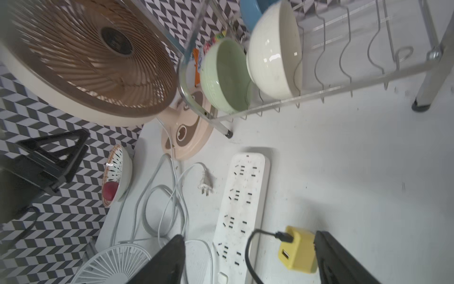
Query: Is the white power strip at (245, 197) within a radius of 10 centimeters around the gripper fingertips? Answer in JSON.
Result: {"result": false}
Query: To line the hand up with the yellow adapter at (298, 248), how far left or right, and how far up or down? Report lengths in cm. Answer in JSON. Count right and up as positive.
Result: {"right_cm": 6.8, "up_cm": -8.4}
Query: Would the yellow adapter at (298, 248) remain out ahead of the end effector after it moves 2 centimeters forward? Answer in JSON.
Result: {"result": true}
